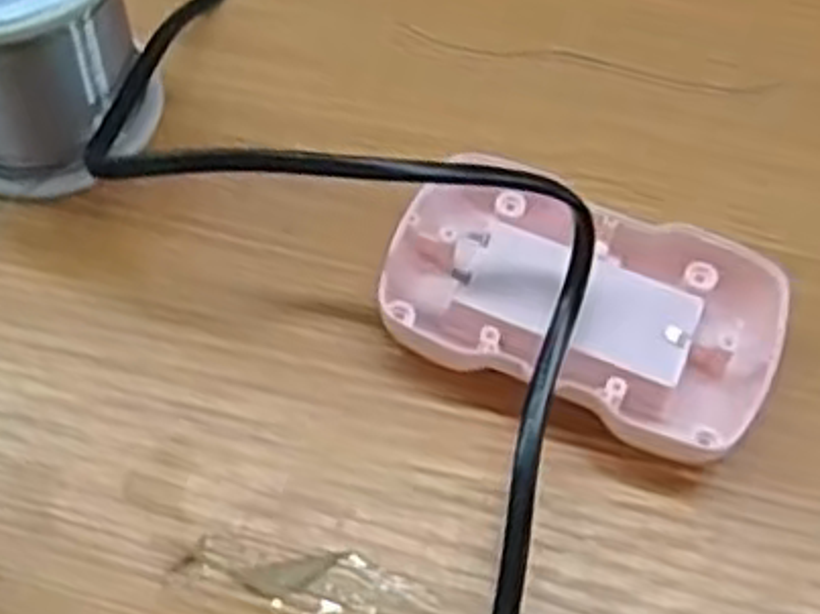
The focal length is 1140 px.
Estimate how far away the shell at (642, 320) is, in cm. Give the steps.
Endpoints: (396, 226), (775, 379)
Actual size: about 9.6 cm
Apparent size = sqrt((775 - 396)^2 + (379 - 226)^2) = 409 px
Depth = focal length * actual size / apparent size = 1140 * 9.6 / 409 = 26.8 cm
